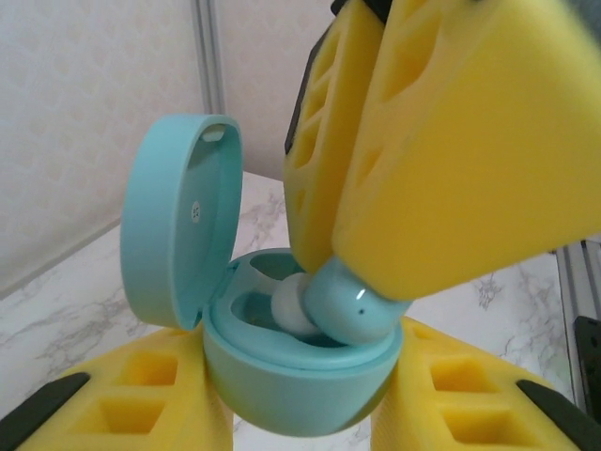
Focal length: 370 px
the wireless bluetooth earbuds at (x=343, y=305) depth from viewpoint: 5.5 centimeters
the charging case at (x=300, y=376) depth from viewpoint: 6.0 centimeters
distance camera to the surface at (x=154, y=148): 6.3 centimeters
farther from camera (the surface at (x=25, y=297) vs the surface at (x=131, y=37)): the surface at (x=131, y=37)
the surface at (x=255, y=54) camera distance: 74.1 centimeters
